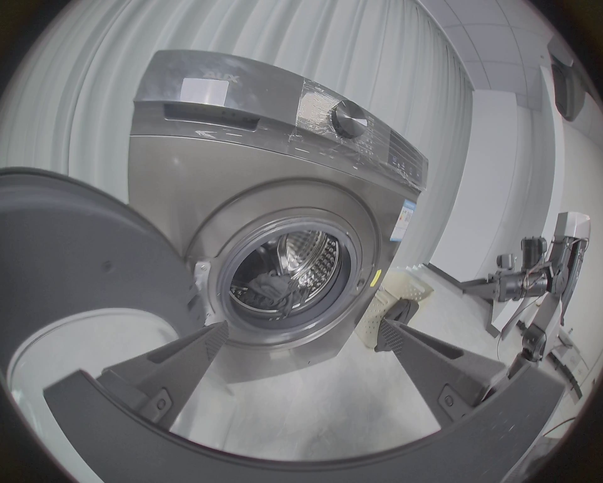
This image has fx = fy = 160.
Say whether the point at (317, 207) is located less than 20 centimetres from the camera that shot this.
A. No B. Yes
A.
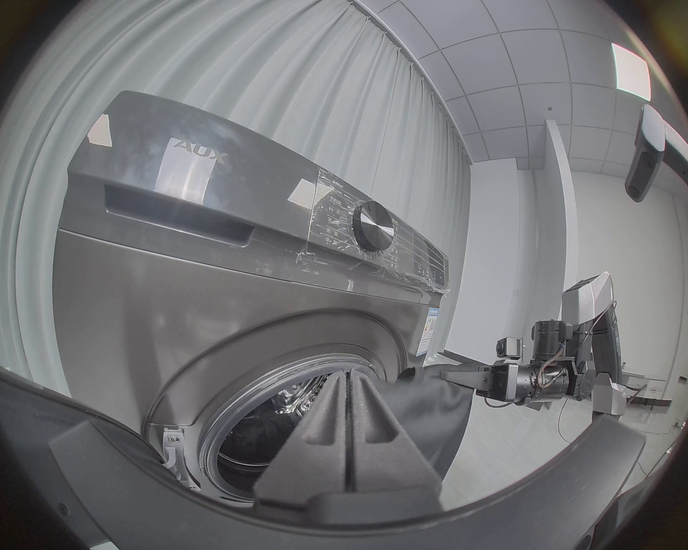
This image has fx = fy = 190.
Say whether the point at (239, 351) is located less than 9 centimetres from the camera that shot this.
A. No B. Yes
A.
